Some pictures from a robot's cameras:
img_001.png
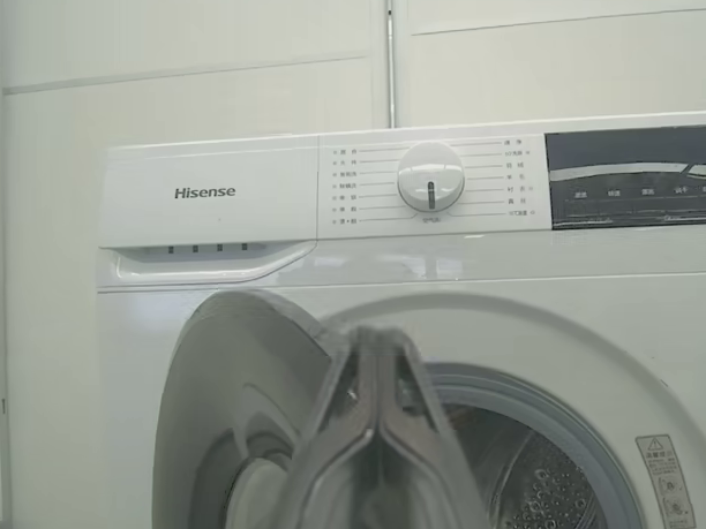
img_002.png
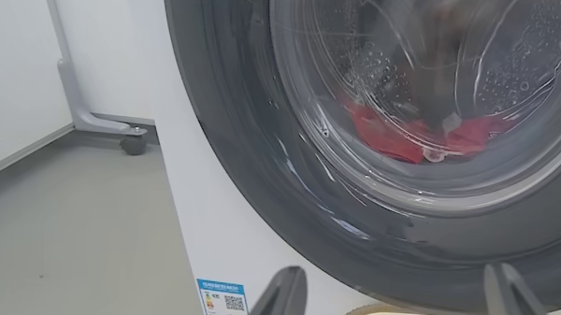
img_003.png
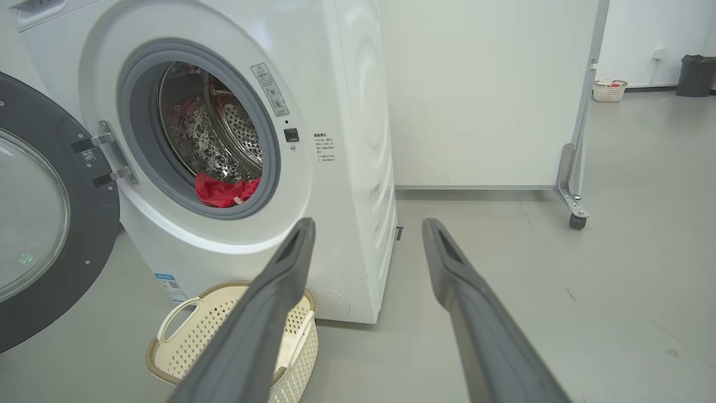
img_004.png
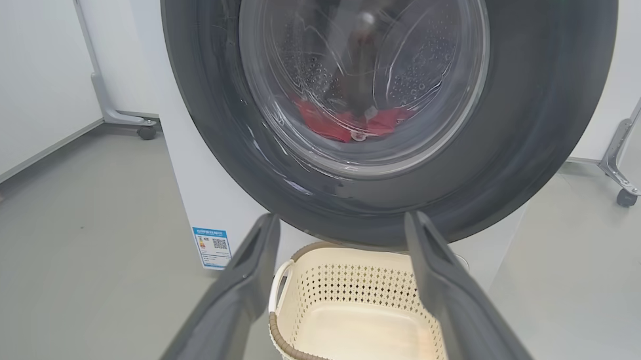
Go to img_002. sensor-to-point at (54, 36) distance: 1.238 m
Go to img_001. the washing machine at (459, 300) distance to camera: 0.442 m
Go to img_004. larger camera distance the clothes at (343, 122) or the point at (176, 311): the point at (176, 311)
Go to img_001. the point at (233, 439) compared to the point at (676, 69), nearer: the point at (233, 439)
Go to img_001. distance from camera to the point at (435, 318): 0.450 m
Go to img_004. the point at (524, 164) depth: 0.346 m
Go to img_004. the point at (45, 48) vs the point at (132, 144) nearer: the point at (45, 48)
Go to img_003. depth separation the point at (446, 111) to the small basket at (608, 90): 1.100 m
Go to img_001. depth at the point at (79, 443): 1.167 m
